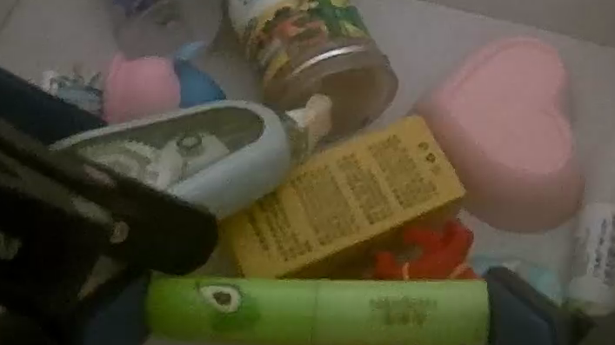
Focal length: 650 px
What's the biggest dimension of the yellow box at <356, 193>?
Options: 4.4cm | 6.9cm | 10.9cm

6.9cm

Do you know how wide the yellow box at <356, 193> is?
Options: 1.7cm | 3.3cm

3.3cm

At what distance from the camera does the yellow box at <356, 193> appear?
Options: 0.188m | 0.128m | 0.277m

0.188m

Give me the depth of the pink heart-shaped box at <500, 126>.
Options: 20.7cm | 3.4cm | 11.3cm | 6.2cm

20.7cm

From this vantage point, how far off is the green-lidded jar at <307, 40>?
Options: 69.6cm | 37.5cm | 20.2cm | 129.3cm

20.2cm

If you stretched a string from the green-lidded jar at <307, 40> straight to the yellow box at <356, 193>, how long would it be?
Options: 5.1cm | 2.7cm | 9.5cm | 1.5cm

5.1cm

